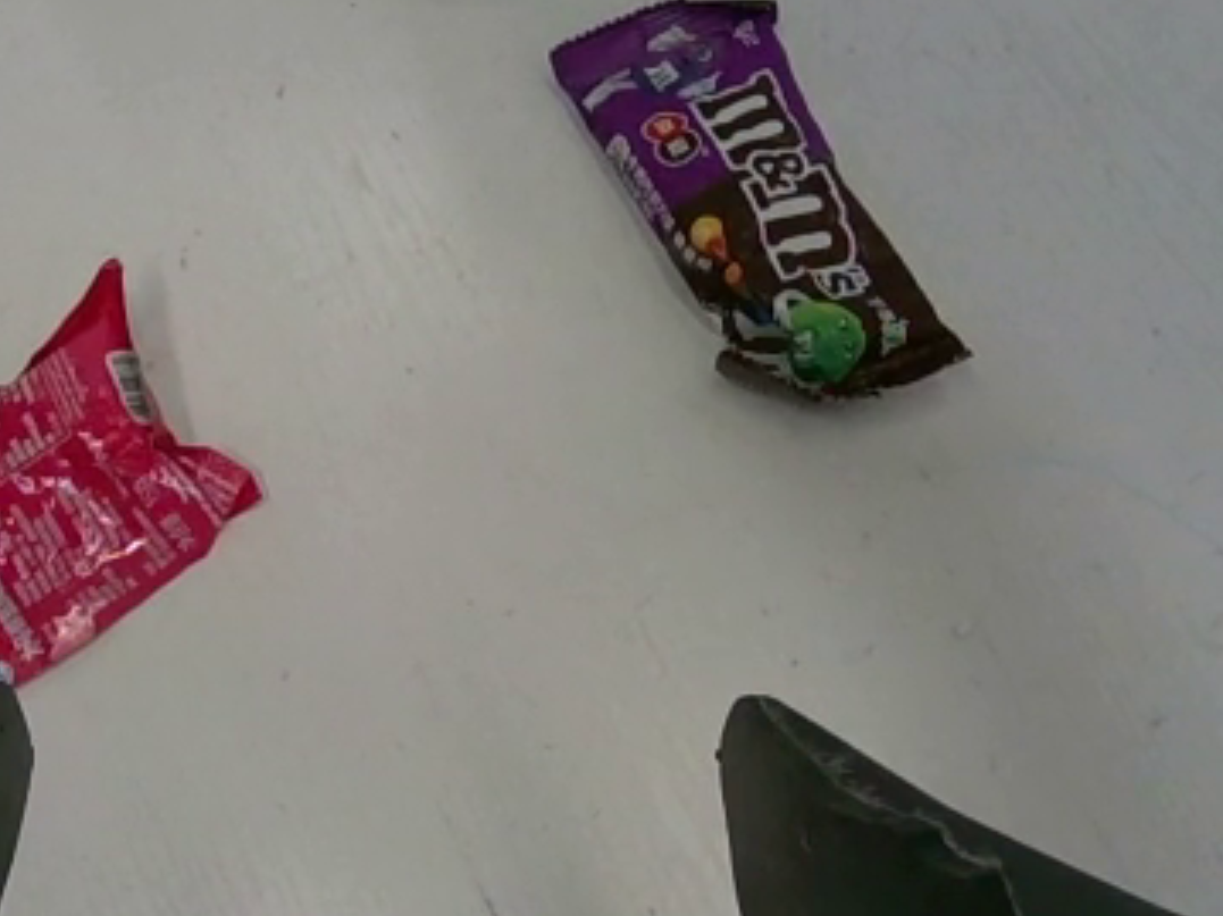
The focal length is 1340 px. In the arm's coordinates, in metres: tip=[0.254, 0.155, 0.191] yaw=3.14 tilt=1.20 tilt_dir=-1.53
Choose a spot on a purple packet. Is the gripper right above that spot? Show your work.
Purple packet: at (693, 107)
Going straight down, the gripper lands at: (486, 872)
Gap right in the image ≈ 0.057 m
Gap up in the image ≈ 0.192 m
Image right, in the arm's axes = (cos(yaw), sin(yaw)) = (cos(3.14), sin(3.14)) = (-1.000, 0.002)
Image up, in the arm's axes = (-sin(yaw), cos(yaw)) = (-0.002, -1.000)
Move = gap right × image right + gap up × image up = 0.057 × (-1.000, 0.002) + 0.192 × (-0.002, -1.000) = (-0.057, -0.192) m
Goal = tip + move = (0.254, 0.155) + (-0.057, -0.192) = (0.197, -0.037) m
Length of the move = √((-0.057)² + (-0.192)²) = 0.200 m
Lined up (within 0.02 m)? 0.200 ≥ 0.02, so no
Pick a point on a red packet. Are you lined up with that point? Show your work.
Red packet: at (11, 515)
Going straight down, the gripper lands at: (486, 872)
Gap right in the image ≈ -0.121 m
Gap up in the image ≈ 0.090 m
Image right, in the arm's axes = (cos(yaw), sin(yaw)) = (cos(3.14), sin(3.14)) = (-1.000, 0.002)
Image up, in the arm's axes = (-sin(yaw), cos(yaw)) = (-0.002, -1.000)
Move = gap right × image right + gap up × image up = -0.121 × (-1.000, 0.002) + 0.090 × (-0.002, -1.000) = (0.121, -0.090) m
Goal = tip + move = (0.254, 0.155) + (0.121, -0.090) = (0.375, 0.065) m
Length of the move = √(0.121² + (-0.090)²) = 0.151 m
Lined up (within 0.02 m)? 0.151 ≥ 0.02, so no
